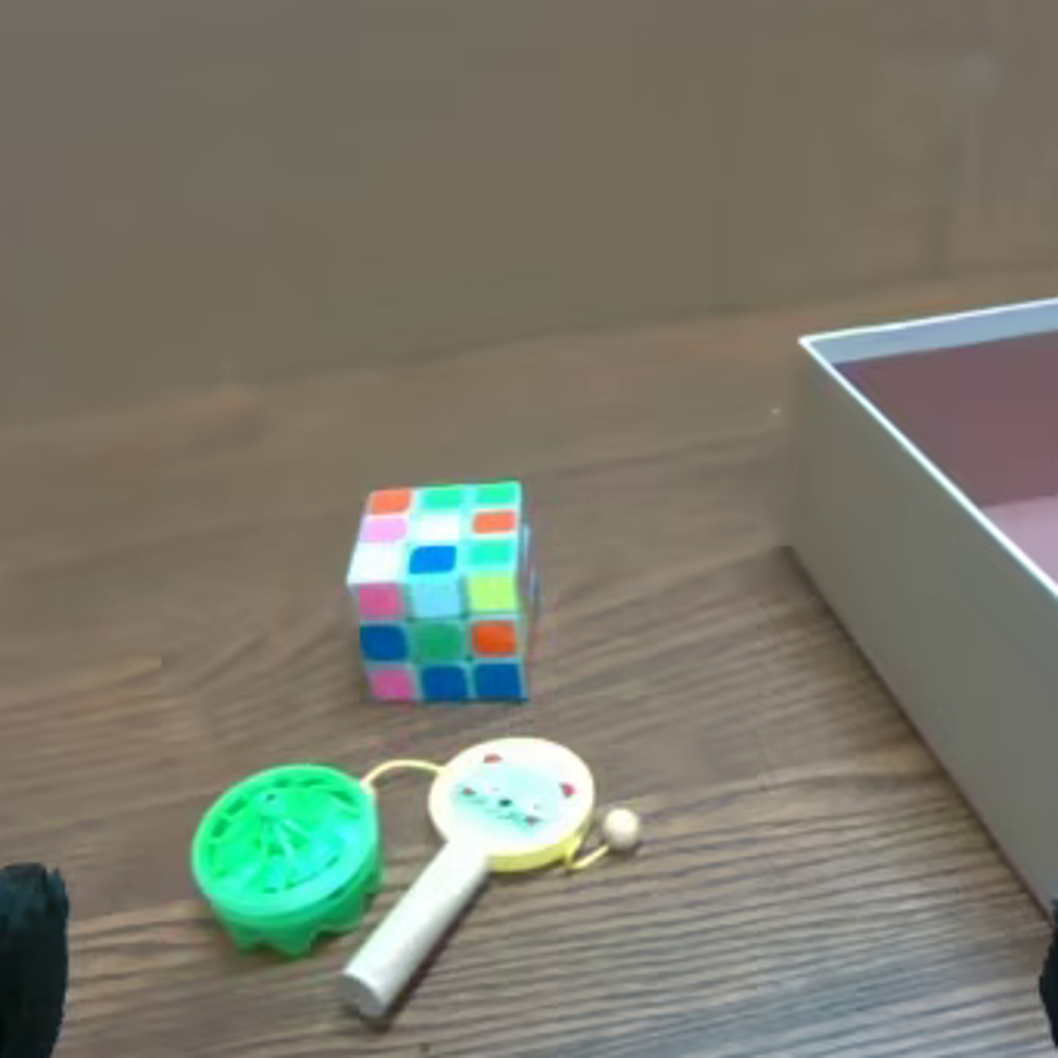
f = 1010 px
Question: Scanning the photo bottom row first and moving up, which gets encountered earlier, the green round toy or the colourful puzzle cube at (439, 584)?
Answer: the green round toy

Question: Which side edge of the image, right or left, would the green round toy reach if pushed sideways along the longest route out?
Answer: right

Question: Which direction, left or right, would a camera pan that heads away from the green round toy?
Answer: right

